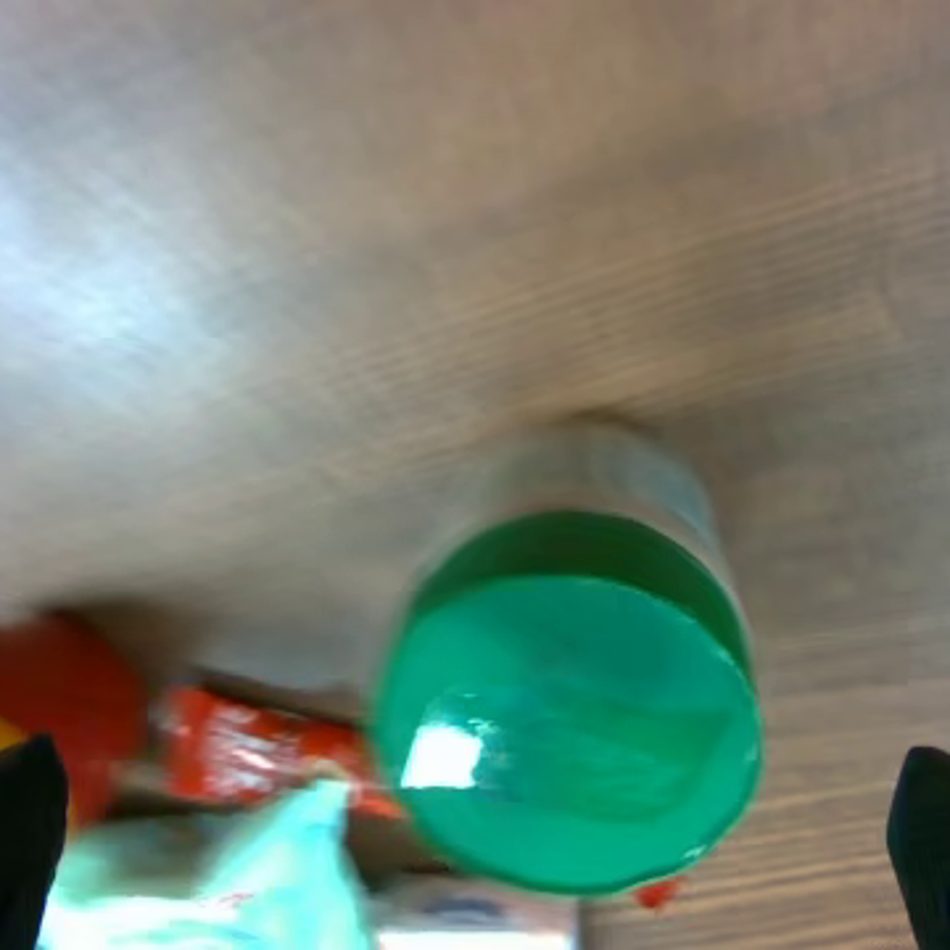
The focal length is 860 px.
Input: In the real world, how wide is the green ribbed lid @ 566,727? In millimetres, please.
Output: about 65 millimetres
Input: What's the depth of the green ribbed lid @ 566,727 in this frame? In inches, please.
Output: about 5.5 inches
